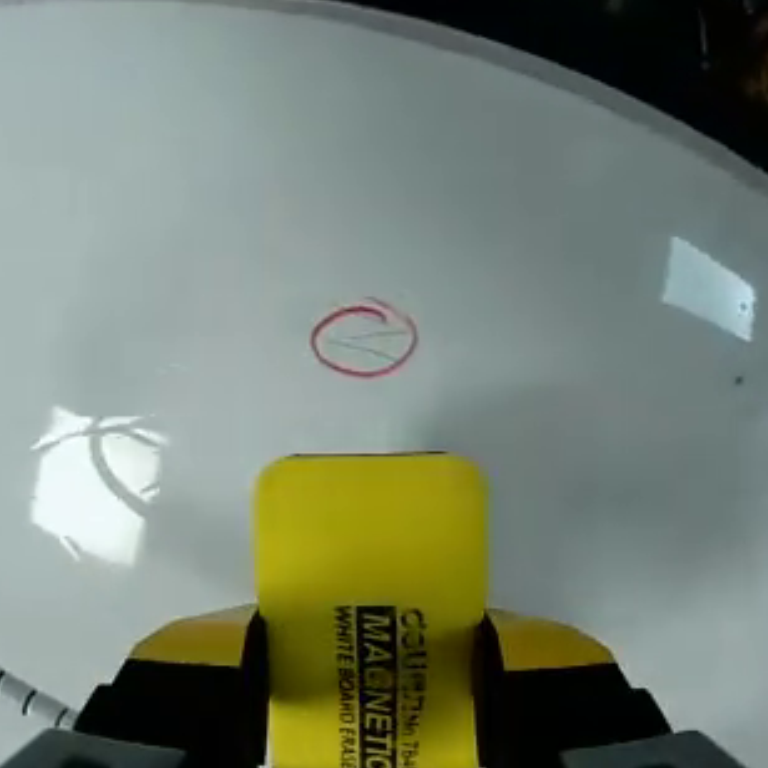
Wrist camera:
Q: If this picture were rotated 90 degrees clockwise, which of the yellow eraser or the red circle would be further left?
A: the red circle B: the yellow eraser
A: B
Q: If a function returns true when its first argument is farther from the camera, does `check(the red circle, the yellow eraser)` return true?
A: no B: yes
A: B
